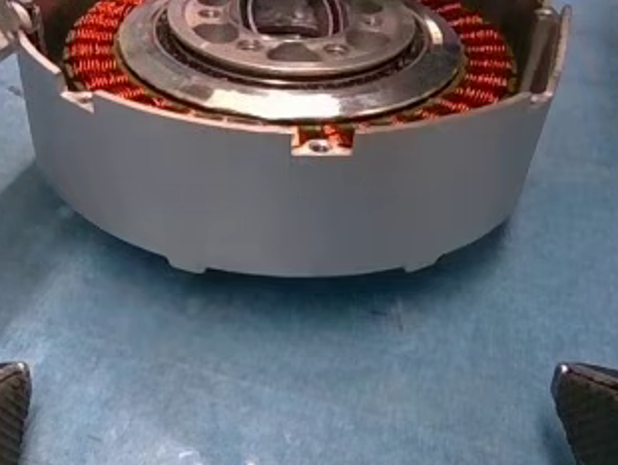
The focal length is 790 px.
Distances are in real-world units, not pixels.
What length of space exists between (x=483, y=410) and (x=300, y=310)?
1.26 inches

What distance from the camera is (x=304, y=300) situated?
0.128 metres

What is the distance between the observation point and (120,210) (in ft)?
0.373

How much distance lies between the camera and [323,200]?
0.346 feet

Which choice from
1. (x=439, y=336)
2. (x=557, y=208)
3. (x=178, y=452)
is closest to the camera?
(x=178, y=452)

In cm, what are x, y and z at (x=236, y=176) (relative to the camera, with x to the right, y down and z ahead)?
(-1.0, -0.7, 10.4)

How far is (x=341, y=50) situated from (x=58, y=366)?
6.7cm

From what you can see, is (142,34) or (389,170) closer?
(389,170)

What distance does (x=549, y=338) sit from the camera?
126 mm

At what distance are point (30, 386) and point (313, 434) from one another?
4.0 centimetres

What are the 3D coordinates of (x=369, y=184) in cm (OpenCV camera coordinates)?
(0.8, -0.6, 10.6)

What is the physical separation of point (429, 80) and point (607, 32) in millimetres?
118

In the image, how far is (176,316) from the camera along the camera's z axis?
121 mm

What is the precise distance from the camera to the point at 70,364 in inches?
4.37

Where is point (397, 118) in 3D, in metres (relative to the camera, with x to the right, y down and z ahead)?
(0.013, -0.017, 0.123)

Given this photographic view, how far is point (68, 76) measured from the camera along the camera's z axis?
0.129 m

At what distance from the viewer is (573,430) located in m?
0.097

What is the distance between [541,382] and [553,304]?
0.061 ft

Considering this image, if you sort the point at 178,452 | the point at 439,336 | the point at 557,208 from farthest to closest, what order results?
the point at 557,208 > the point at 439,336 > the point at 178,452

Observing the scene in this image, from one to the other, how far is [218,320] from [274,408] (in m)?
0.019

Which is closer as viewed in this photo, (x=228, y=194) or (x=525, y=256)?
(x=228, y=194)

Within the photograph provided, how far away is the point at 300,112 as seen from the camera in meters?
0.119
